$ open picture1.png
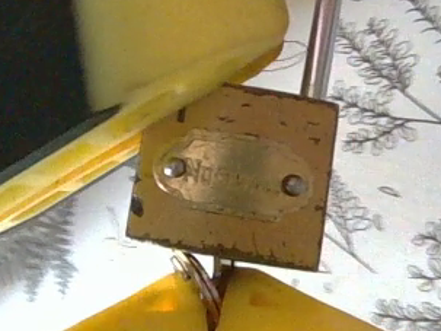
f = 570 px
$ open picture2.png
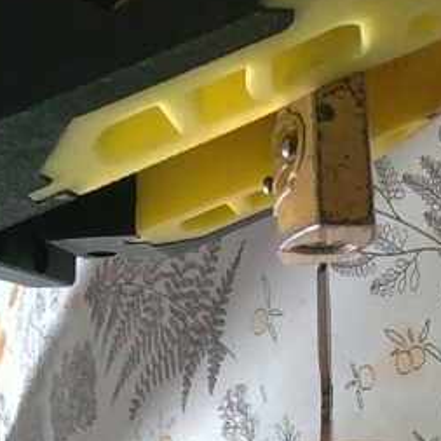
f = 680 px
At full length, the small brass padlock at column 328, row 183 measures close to 2cm.
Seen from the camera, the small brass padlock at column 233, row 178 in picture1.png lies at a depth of 8cm.
